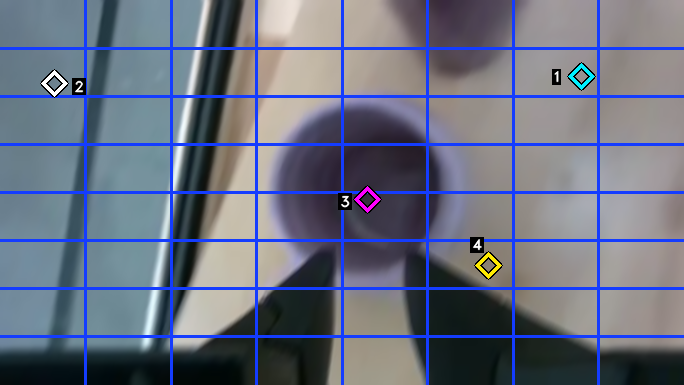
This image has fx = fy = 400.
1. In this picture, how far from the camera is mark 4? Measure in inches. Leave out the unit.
9.9
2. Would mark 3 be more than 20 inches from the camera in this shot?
no
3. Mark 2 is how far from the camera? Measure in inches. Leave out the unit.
70.0
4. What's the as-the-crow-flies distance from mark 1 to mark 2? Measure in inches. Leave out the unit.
84.7
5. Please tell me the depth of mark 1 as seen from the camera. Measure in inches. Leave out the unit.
9.4
